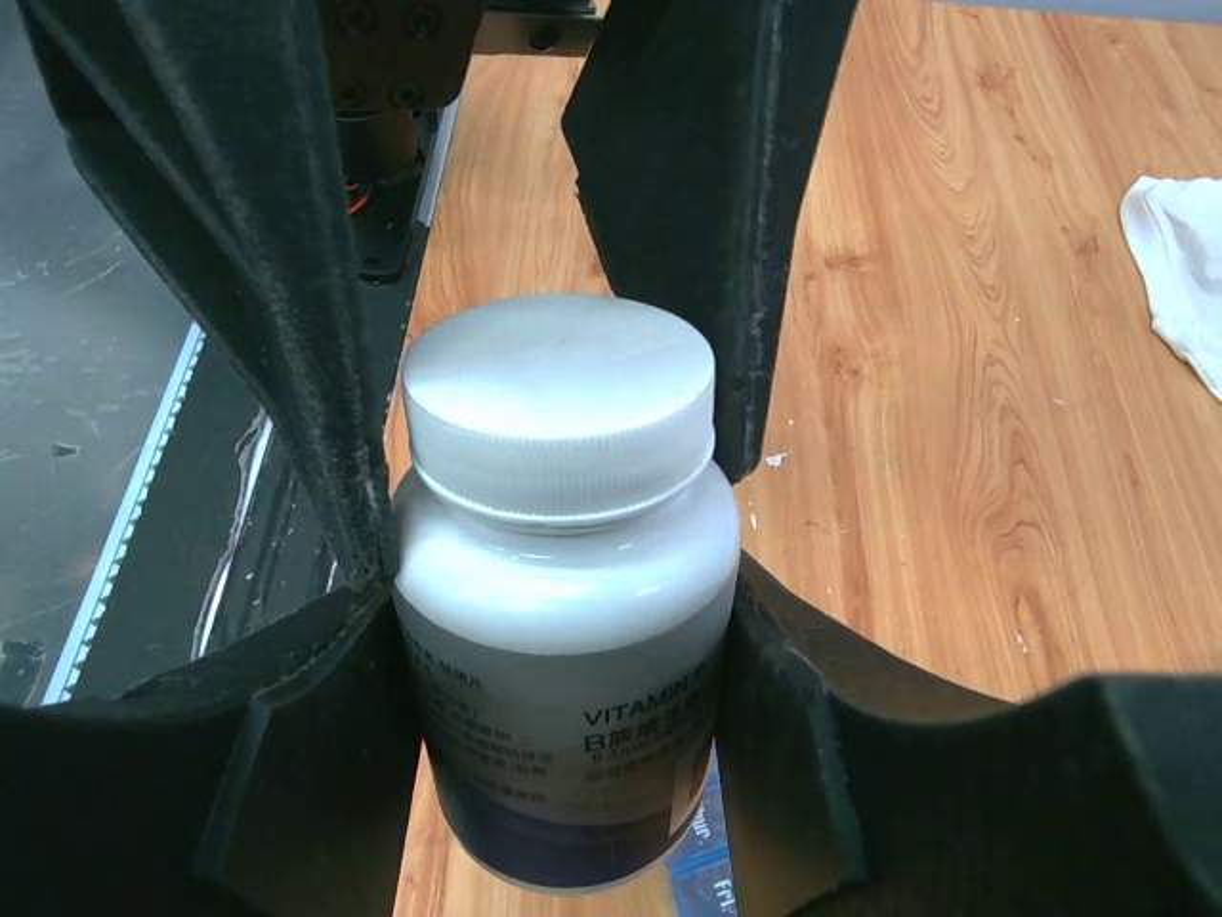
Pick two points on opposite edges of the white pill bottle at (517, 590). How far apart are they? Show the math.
Physical size ≈ 4.4 cm
Opposite edges: (394, 588), (732, 595)
Size in pixels = √((732 − 394)² + (595 − 588)²) = 338 px
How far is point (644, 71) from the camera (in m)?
0.115
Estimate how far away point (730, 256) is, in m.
0.104
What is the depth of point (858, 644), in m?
0.089
